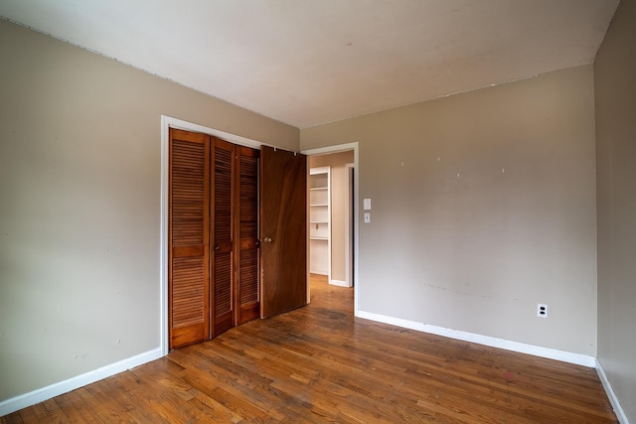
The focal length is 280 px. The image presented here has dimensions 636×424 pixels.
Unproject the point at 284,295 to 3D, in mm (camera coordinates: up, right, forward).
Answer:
(-1066, -425, 3613)

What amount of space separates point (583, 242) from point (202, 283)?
331cm

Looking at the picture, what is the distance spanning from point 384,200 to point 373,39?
68.0 inches

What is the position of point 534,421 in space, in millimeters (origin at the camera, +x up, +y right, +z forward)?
(-1237, 1275, 1669)

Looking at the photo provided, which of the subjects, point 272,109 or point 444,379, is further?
point 272,109

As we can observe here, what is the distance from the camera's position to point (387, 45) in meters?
2.04

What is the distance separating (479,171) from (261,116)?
2.48 meters

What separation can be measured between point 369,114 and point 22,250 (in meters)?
3.29

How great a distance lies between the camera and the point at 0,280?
1.73 metres

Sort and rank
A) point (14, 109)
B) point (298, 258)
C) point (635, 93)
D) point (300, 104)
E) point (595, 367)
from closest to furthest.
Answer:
point (635, 93)
point (14, 109)
point (595, 367)
point (300, 104)
point (298, 258)

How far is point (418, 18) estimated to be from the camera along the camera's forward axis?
1754 millimetres

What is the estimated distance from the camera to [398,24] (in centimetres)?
181

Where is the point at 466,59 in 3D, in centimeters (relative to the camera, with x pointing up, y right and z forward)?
(120, 117, 222)

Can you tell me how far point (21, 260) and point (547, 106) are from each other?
4.08 metres

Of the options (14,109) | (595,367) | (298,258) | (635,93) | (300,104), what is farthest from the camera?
(298,258)

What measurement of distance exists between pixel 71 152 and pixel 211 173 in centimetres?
106

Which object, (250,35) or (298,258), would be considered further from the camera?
(298,258)

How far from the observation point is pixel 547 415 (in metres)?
1.72

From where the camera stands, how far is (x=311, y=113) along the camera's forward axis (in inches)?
135

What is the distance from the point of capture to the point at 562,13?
1.71 m

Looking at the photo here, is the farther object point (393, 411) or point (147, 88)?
point (147, 88)

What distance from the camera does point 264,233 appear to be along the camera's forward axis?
132 inches

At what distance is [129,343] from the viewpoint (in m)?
2.29
